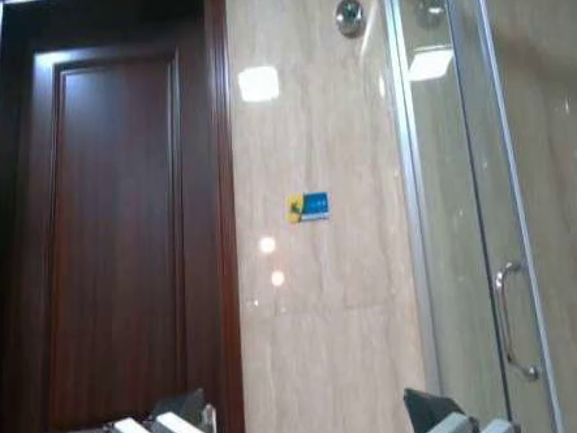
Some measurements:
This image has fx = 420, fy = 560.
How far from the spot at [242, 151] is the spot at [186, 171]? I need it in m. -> Just about 0.213 metres.
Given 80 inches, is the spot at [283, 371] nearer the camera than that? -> Yes.
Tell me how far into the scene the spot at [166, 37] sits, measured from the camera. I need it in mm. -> The spot at [166, 37] sits about 1455 millimetres away.
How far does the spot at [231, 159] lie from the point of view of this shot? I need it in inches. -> Around 48.6 inches.
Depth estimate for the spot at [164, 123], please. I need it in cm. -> I'd say 138.3 centimetres.
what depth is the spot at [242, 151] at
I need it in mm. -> It's roughly 1238 millimetres from the lens.
